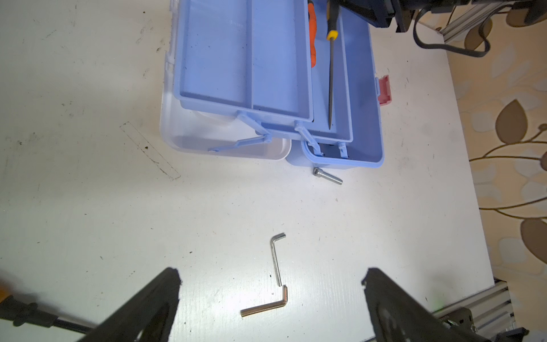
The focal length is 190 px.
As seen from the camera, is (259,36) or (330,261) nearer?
(259,36)

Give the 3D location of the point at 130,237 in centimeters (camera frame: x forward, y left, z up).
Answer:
(22.3, 16.7, -7.3)

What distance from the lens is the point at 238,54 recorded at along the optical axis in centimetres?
19.2

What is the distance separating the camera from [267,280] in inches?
10.80

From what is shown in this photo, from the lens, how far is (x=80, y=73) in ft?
0.759

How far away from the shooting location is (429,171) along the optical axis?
1.527 ft

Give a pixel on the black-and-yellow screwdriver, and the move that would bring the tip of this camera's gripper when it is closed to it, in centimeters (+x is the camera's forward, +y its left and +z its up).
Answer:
(330, 82), offset (18.1, -8.5, 16.9)

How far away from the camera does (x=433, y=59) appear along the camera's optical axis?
22.27 inches

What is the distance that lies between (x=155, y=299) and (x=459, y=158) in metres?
0.727

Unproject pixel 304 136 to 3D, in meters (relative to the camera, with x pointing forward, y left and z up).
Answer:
(0.210, -0.035, 0.035)

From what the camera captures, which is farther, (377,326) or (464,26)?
(464,26)

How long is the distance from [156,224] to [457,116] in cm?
79.2

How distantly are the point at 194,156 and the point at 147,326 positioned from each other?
214 mm

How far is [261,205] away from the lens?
0.289 meters

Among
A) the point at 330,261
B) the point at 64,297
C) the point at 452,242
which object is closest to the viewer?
the point at 64,297

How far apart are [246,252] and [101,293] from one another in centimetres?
16.2

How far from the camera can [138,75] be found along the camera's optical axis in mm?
254

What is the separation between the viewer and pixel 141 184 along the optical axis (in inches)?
9.27
